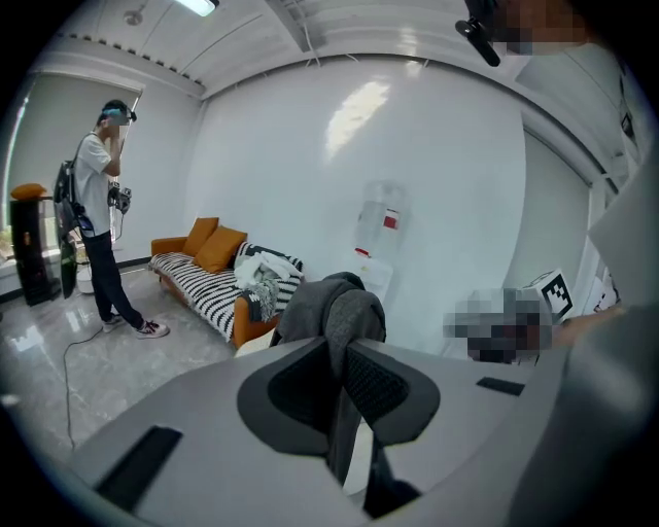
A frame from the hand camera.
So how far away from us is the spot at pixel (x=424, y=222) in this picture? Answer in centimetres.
About 98.2 centimetres.
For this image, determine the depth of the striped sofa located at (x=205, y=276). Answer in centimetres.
About 109.2 centimetres.
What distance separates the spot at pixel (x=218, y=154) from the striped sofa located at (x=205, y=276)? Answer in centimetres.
About 150.4 centimetres.
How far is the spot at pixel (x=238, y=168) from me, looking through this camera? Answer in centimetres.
About 136.7 centimetres.
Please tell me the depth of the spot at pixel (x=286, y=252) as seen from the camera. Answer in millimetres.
About 1344 millimetres.
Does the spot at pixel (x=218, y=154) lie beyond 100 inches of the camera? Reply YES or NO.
NO.
